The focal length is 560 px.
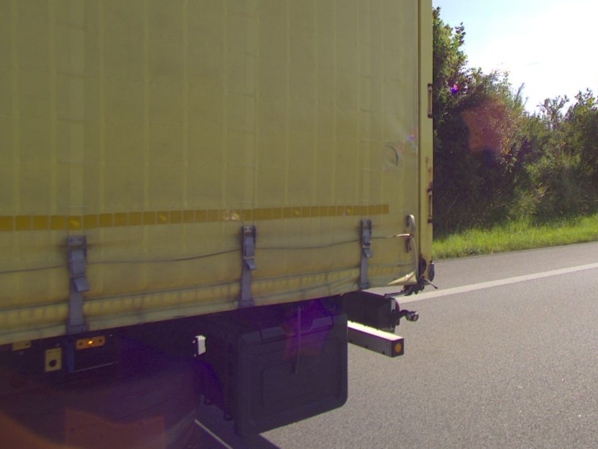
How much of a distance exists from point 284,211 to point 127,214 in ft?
2.19

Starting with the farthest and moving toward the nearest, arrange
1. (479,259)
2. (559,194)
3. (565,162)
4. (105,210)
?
(565,162) → (559,194) → (479,259) → (105,210)

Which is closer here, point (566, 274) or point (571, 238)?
point (566, 274)

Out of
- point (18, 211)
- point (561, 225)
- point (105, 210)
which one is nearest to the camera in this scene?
point (18, 211)

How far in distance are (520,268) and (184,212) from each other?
8.76m

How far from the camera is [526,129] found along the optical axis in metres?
20.0

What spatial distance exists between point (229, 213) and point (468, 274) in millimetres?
7647

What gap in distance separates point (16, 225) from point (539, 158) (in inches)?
834

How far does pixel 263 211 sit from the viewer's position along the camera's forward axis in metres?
2.48

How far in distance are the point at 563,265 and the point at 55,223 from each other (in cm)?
1005

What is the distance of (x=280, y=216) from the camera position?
102 inches

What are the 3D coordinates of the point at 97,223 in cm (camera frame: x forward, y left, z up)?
(214, 73, 1)

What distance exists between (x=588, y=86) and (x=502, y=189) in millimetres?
15259

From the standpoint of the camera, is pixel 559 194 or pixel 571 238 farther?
pixel 559 194

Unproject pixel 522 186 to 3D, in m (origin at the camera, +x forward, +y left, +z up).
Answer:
(19.81, -8.26, 1.34)

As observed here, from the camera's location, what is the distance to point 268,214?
8.17ft

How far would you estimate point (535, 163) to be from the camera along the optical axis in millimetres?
21106

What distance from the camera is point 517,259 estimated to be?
1107 cm

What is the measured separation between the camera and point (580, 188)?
2253cm

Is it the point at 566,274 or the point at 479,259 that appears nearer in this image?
the point at 566,274

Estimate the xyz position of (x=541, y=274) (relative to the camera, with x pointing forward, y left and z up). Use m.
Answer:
(9.52, -4.28, -0.86)

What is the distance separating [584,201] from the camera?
22.1 meters

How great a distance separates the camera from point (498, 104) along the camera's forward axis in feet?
53.0
